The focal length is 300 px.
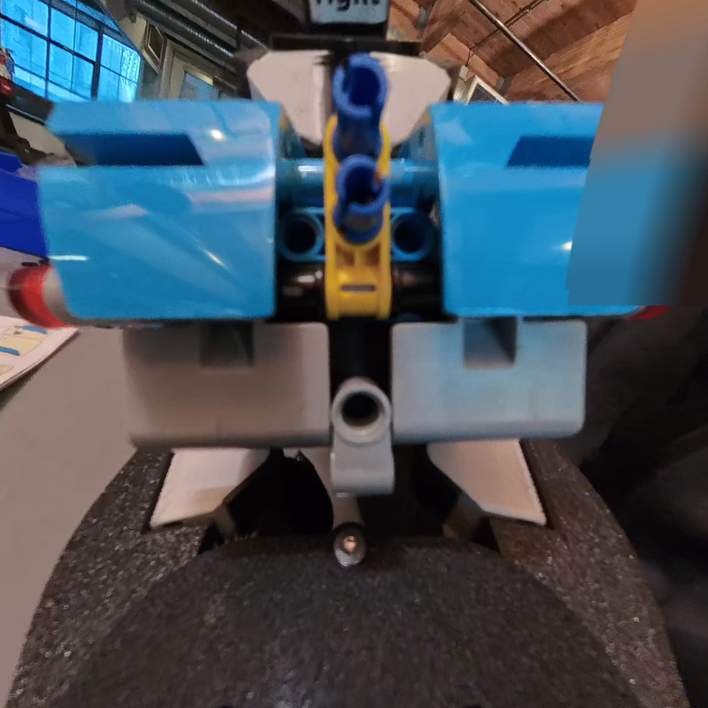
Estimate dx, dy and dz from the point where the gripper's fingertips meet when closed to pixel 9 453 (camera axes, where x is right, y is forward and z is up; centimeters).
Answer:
(-20.7, 2.6, -7.4)

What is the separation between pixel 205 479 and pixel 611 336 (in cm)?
31.5

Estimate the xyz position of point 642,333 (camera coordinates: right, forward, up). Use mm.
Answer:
(230, 237, 17)

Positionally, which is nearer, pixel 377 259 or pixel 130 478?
pixel 377 259

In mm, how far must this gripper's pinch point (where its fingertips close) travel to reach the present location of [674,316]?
253

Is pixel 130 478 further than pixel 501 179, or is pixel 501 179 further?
pixel 130 478

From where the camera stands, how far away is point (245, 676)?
39mm

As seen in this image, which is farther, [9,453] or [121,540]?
[9,453]

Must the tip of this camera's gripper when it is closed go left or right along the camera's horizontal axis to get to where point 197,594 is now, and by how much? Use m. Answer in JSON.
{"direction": "left", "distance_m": 0.024}

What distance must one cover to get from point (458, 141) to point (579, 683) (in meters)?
0.07

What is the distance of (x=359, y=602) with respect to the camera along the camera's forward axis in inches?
1.77

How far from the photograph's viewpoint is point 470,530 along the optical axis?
6.5cm

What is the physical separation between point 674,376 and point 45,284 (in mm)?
330

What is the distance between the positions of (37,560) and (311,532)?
0.436 ft

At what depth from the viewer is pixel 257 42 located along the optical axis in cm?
389.7

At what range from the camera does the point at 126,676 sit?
0.04m

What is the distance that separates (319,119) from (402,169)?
0.136ft

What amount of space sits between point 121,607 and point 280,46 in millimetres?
193

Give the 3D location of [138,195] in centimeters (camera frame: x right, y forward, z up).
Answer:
(-2.7, 3.7, 2.0)

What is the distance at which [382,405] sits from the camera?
4.7 centimetres

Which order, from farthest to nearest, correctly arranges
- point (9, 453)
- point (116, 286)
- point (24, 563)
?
point (9, 453), point (24, 563), point (116, 286)

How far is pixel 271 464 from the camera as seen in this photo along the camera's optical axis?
7.0 centimetres

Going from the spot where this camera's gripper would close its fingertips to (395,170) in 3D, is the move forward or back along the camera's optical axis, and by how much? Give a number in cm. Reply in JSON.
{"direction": "back", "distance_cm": 10.8}

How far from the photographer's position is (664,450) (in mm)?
201

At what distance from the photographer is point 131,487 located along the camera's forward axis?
0.212 feet

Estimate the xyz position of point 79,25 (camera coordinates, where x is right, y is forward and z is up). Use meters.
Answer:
(-3.914, 4.241, 4.688)

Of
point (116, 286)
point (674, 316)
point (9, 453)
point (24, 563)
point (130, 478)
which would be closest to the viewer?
point (116, 286)
